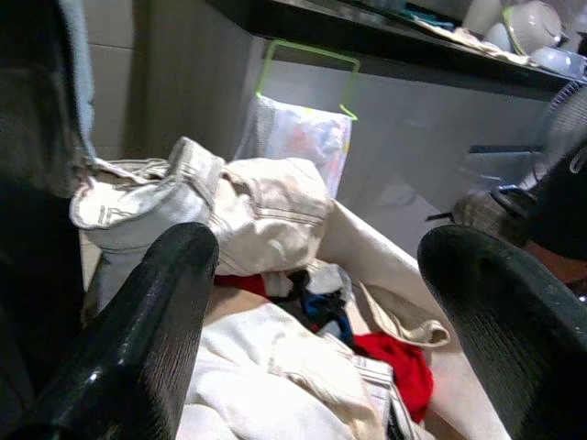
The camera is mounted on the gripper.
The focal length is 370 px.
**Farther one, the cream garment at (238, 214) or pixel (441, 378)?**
The farther one is pixel (441, 378).

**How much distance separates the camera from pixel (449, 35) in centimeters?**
It's 95.6 cm away.

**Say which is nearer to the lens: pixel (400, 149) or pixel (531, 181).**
It looks like pixel (400, 149) is nearer.

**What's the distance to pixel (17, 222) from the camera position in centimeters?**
30.0 cm from the camera.

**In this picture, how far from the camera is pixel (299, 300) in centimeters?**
About 43.7 cm.

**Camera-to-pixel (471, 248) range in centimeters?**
Roughly 8.2 cm.

